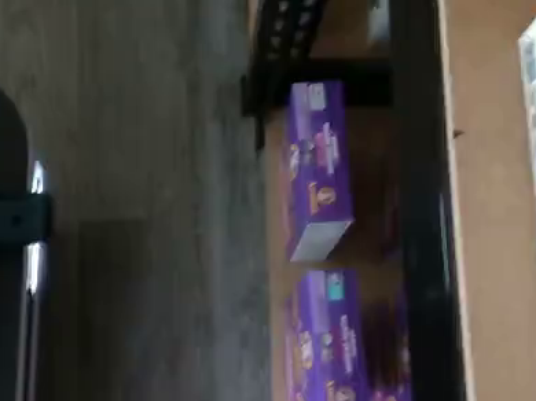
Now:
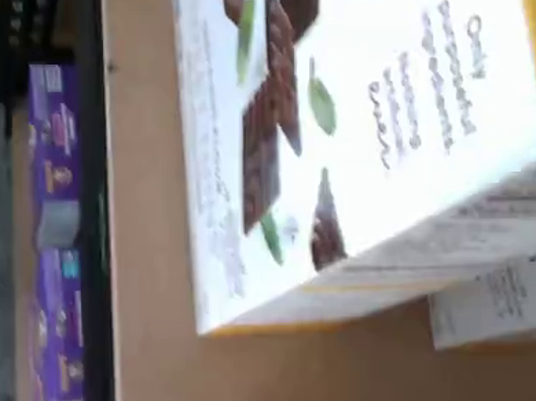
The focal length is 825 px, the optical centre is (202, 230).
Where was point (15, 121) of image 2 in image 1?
[269, 136]
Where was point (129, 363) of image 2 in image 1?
out of view
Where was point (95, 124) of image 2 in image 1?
[428, 187]
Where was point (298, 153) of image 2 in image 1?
out of view
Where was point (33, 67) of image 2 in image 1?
[296, 87]
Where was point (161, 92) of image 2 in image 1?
[511, 158]
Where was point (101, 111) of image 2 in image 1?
[439, 178]
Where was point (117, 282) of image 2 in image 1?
[472, 367]
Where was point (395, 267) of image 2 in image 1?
out of view
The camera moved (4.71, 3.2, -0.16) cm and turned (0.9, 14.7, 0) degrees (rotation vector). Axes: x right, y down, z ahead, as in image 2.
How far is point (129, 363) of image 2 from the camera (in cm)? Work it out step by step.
Same point in image 1: out of view, so can't triangulate
Depth by eye ≈ 28.7 cm
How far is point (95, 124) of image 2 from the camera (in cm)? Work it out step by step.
Same point in image 1: (428, 187)
Lens distortion: small
Corrected for the turn = (428, 187) rotated by (-0.9, -14.7, 0) degrees = (211, 201)
Shift in x = 211 - 95 = 116 px
Pixels from centre = 211 - 202 = 9 px
Depth = (focal length × move right - pixels from centre × move ahead) / shift = (825 × 4.71 - 9 × (-0.16)) / 116 = (3885.75 - (-1.44)) / 116 = 3887.19 / 116 = 33.5 cm
